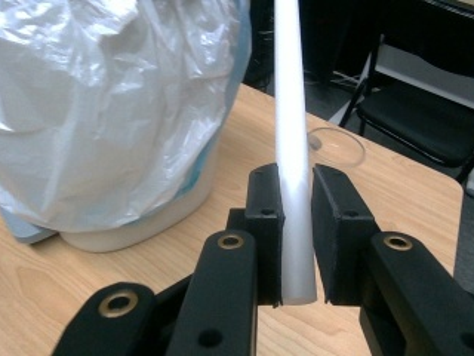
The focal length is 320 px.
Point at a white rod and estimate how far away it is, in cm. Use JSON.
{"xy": [296, 255], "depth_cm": 9.4}
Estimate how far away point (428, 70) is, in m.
1.728
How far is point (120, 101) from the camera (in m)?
0.191
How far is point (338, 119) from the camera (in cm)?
174.9
